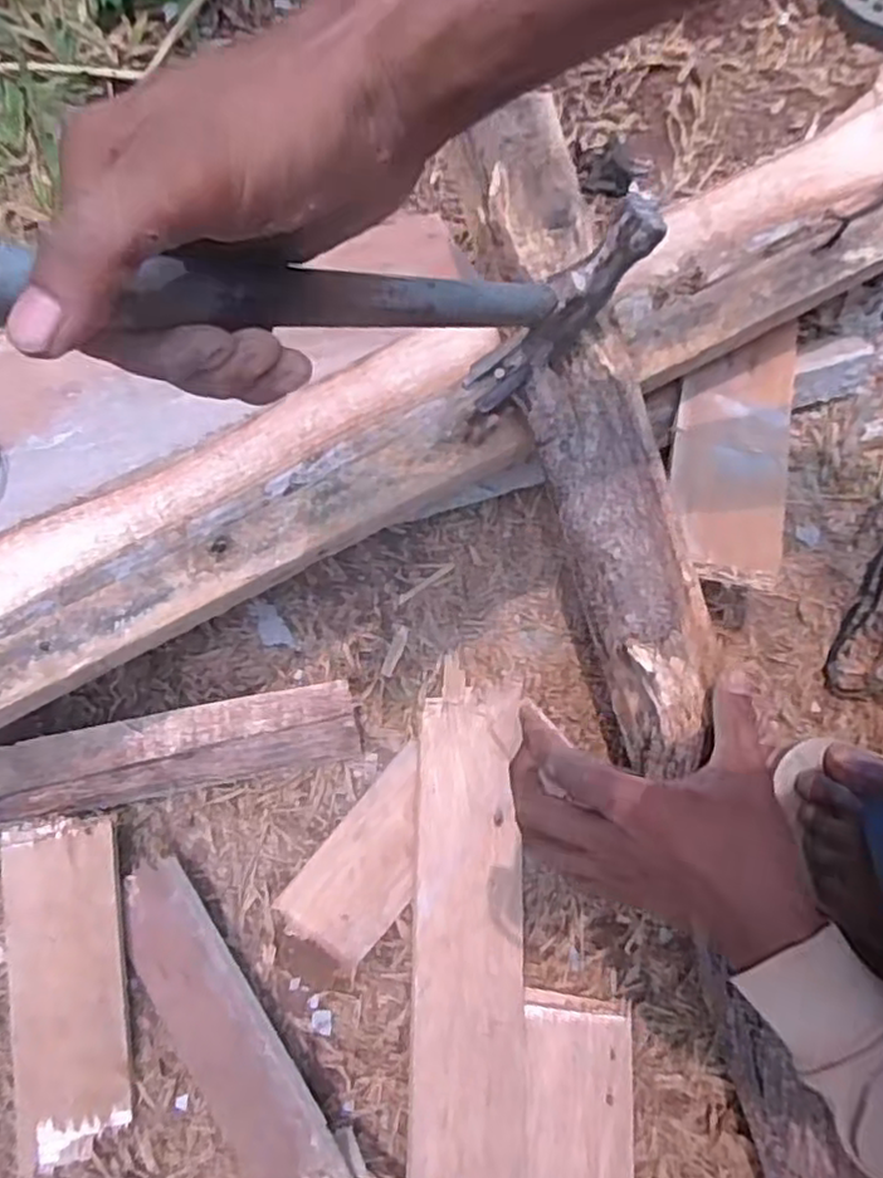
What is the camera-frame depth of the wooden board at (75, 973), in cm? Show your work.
Opposite edges: (59, 819), (79, 1160)
Real size parallel to the image plane ~ 23.2 cm
Size in the image = sqrt((79 - 59)**2 + (1160 - 819)**2) = 342 px
Focal length ~ 770 px
Distance = focal length * real size / size in the image = 770 * 23.2 / 342 = 52.2 cm
